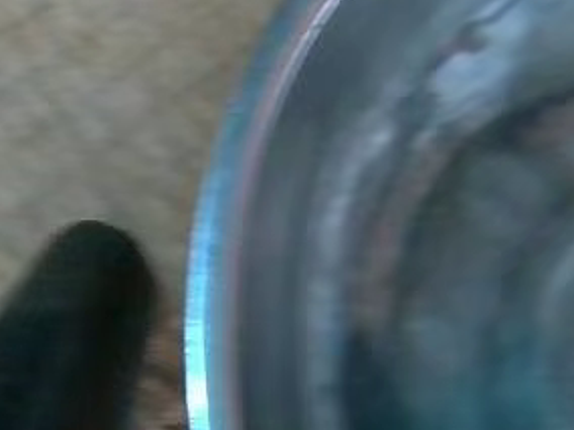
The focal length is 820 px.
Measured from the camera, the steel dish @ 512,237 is 0.121 metres away.
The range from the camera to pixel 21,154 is 0.109 metres.
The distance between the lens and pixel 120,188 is 0.111 metres.
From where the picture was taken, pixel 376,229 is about 0.109 metres away.
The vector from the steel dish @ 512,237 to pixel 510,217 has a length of 0.003 metres.
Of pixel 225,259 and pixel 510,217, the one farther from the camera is pixel 510,217.
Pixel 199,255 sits 0.087 metres from the camera.
